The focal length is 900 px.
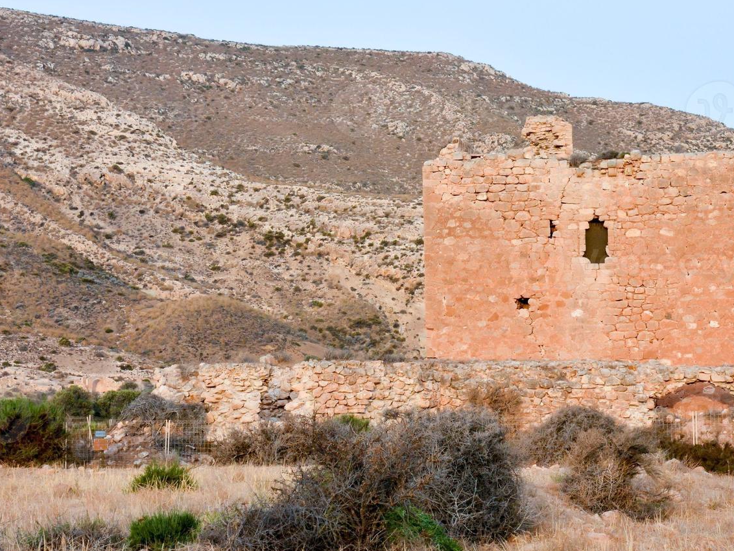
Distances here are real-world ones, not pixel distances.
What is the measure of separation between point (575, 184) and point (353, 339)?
27.2 m

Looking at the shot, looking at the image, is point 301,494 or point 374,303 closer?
point 301,494

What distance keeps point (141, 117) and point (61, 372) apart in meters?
32.7

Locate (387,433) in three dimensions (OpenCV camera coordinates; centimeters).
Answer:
(17, 132, 747)

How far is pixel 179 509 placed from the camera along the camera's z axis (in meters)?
8.11

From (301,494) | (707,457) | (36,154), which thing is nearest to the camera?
(301,494)

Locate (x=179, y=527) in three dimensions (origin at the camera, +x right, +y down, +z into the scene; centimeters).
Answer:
(-146, 196, 702)

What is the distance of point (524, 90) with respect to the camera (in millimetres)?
70369

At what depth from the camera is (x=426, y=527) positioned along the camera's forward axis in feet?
22.4

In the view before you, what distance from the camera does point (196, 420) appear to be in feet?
44.0

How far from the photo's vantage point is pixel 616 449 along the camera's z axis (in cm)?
936

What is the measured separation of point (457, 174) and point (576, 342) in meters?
3.28

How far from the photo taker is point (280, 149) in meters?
60.6

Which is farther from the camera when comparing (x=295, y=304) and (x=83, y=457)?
(x=295, y=304)

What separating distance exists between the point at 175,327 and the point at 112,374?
5.67 meters

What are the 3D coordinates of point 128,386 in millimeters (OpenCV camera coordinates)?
(-7613, 3535, 28849)

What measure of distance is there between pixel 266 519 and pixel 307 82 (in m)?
67.4

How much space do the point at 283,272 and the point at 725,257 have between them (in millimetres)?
34998

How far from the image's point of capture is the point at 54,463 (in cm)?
1271

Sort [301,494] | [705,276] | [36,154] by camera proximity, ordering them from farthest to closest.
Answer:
1. [36,154]
2. [705,276]
3. [301,494]

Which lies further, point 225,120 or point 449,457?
point 225,120

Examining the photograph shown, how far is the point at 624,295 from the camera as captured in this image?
14.1 metres

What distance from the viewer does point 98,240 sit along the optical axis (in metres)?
47.9
